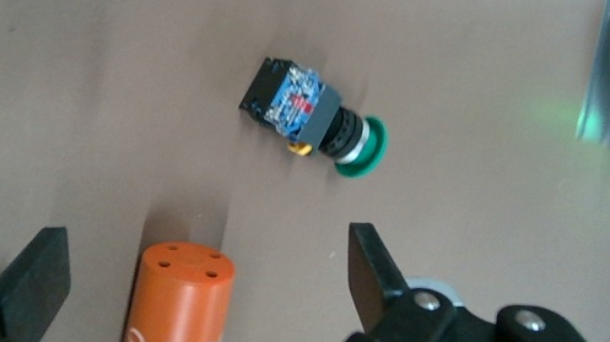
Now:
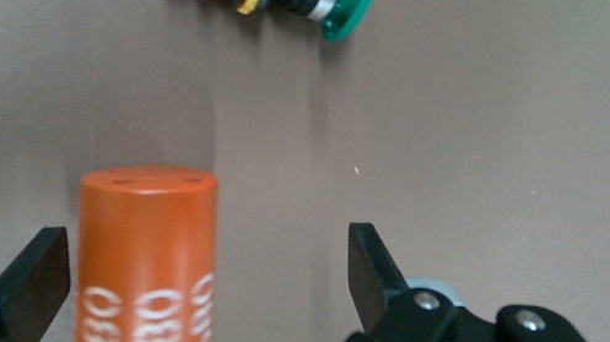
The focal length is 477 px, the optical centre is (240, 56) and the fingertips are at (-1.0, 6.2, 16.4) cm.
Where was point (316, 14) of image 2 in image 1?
[343, 161]
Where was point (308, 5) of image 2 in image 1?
[339, 155]
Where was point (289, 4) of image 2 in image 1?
[325, 152]
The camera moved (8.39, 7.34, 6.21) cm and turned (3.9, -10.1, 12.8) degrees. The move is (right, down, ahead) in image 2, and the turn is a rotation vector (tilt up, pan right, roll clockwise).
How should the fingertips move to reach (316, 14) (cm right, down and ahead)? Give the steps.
Same point in image 1: (343, 161)
Lens distortion: small
With the camera's turn undone = (343, 161) rotated by (-3.9, 10.1, -12.8) degrees = (464, 166)
Disparity in y = 166 - 14 = 152 px
Pixels from centre = 166 - 56 = 110 px
Depth = (focal length * move down - pixels from centre * move ahead) / disparity = (477 * 7.34 - 110 * 6.21) / 152 = (3501.18 - 683.1) / 152 = 2818.08 / 152 = 18.5 cm
Right of the camera = (x - centre x) * depth / focal length = (316 - 240) * 18.5 / 477 = 2.9 cm
Down from the camera = (y - centre y) * depth / focal length = (14 - 56) * 18.5 / 477 = -1.6 cm
From the fingertips = (right, down, depth) - fingertips = (2.9, -1.6, 18.5) - (-1.0, 6.2, 16.4) = (3.9, -7.8, 2.1) cm
Between the fingers? no
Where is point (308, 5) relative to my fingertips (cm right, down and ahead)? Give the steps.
Same point in image 1: (339, 155)
Lens distortion: small
With the camera's turn undone = (339, 155) rotated by (-3.9, 10.1, -12.8) degrees = (458, 160)
Disparity in y = 160 - 5 = 155 px
Pixels from centre = 160 - 56 = 104 px
Depth = (focal length * move down - pixels from centre * move ahead) / disparity = (477 * 7.34 - 104 * 6.21) / 155 = (3501.18 - 645.84) / 155 = 2855.34 / 155 = 18.4 cm
Right of the camera = (x - centre x) * depth / focal length = (308 - 240) * 18.4 / 477 = 2.6 cm
Down from the camera = (y - centre y) * depth / focal length = (5 - 56) * 18.4 / 477 = -2.0 cm
From the fingertips = (right, down, depth) - fingertips = (2.6, -2.0, 18.4) - (-1.0, 6.2, 16.4) = (3.6, -8.2, 2.0) cm
Between the fingers? no
